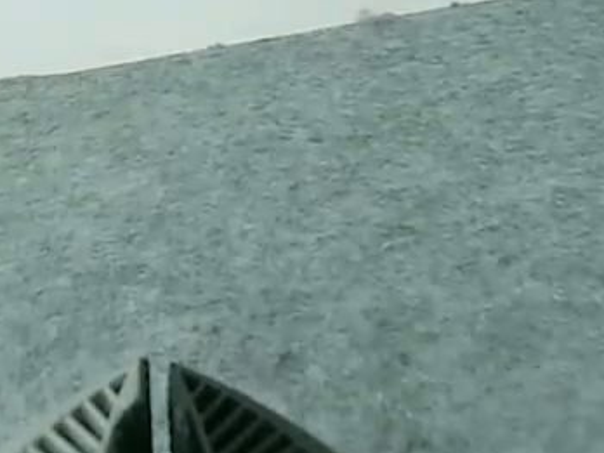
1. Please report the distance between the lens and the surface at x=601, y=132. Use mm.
315 mm
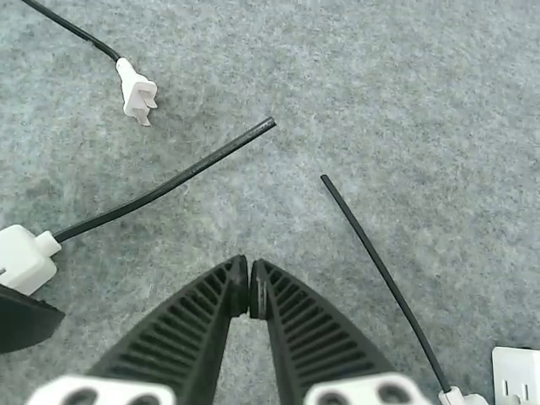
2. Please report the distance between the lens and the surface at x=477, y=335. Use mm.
215 mm
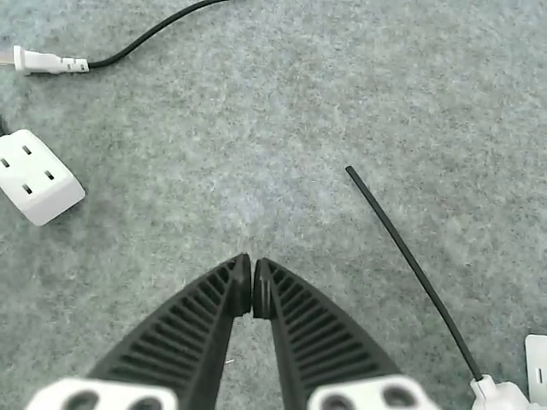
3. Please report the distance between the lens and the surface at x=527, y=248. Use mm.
231 mm
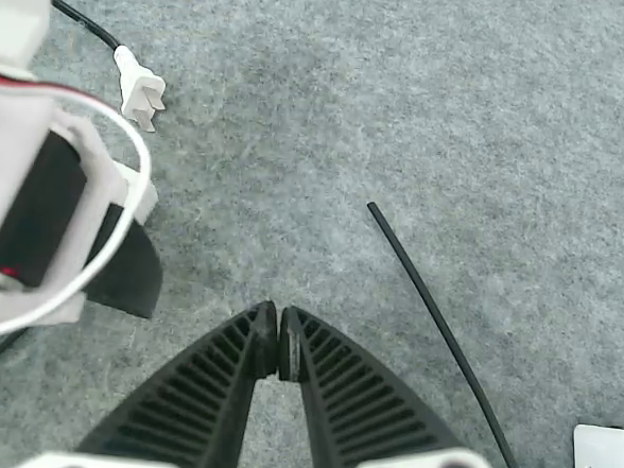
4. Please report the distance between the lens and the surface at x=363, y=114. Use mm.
260 mm
